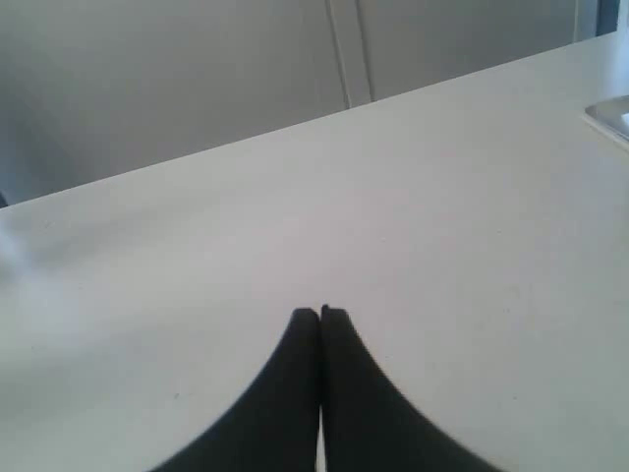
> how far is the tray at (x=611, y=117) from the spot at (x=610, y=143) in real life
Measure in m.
Estimated: 0.057 meters.
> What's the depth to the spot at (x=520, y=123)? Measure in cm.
Somewhere near 58.6 centimeters.
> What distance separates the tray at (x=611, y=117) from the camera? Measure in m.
About 0.535 meters.
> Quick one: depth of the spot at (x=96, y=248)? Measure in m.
The camera is 0.539 meters from the spot at (x=96, y=248).
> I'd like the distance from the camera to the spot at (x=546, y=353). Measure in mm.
297 millimeters, roughly.
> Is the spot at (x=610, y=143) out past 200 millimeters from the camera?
yes
